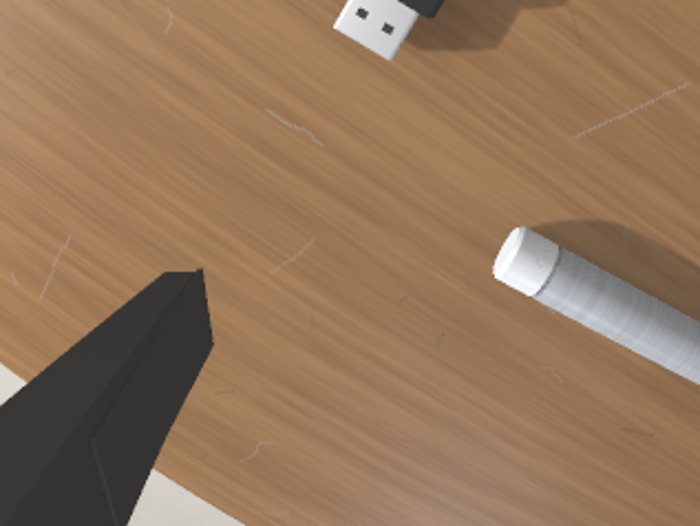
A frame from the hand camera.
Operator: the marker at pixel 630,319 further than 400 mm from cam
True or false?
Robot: False.
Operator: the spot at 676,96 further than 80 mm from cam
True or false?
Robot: True.
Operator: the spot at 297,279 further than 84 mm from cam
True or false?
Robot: True.
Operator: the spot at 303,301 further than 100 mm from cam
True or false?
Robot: True.
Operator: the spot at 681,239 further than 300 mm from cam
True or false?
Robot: False.
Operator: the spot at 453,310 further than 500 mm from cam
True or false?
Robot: False.
